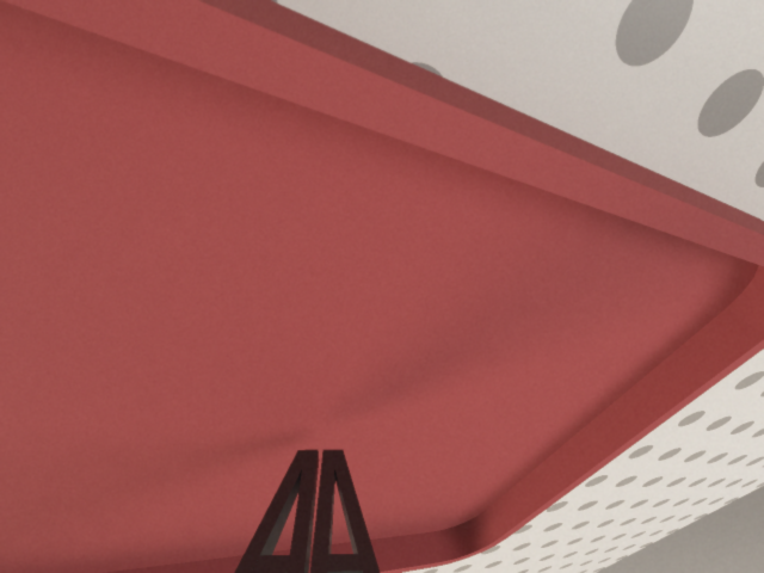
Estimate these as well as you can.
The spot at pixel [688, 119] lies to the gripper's right.
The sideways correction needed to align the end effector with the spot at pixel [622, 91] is 0.053 meters right.
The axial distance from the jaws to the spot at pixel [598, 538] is 0.094 meters.
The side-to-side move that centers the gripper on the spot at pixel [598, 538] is 0.168 meters right.
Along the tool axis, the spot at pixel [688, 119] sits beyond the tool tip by 0.011 meters.
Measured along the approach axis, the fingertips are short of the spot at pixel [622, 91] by 0.006 meters.
